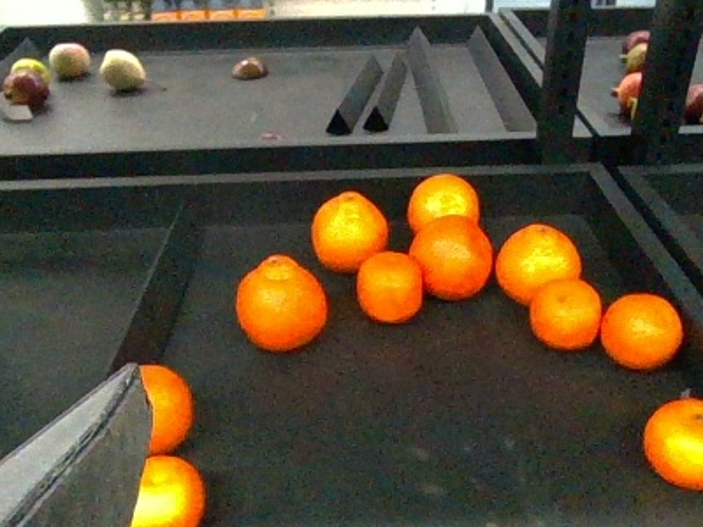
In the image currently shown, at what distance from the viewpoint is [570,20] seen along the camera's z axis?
2.923 ft

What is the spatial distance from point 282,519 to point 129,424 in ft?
1.719

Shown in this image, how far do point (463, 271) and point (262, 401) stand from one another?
261mm

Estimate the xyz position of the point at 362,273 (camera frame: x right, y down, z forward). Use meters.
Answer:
(0.013, 0.010, 0.780)

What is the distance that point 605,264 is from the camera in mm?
866

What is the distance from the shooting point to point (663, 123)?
92.5 centimetres

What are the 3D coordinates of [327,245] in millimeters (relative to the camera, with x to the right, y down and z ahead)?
(-28, -23, 837)

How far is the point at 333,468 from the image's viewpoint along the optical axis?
62.7 centimetres

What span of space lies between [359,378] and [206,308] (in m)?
0.215

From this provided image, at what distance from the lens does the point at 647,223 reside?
0.850 metres

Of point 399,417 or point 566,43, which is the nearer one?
point 399,417

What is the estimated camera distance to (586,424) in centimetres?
65.7

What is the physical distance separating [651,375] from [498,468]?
205 millimetres

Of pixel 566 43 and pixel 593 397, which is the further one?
pixel 566 43

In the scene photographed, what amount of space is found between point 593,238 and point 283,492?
539mm

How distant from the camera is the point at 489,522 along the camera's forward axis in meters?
0.575

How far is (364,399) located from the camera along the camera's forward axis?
69.5 centimetres

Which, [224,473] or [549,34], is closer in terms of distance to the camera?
[224,473]

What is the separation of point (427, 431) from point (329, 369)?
0.128 m

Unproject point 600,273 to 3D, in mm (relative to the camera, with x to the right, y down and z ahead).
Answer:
(304, 12, 850)

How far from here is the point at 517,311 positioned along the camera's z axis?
2.618 feet
